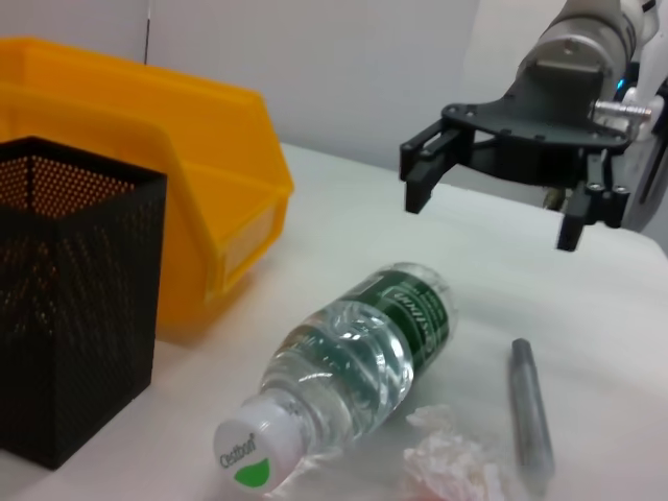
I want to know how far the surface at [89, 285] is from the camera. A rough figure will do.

24 centimetres

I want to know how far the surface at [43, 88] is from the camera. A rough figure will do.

45 centimetres

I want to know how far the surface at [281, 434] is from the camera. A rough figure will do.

22 centimetres

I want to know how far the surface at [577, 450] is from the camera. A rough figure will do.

33 centimetres

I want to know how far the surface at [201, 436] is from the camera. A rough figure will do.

29 centimetres

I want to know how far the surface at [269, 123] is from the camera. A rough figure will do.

43 centimetres

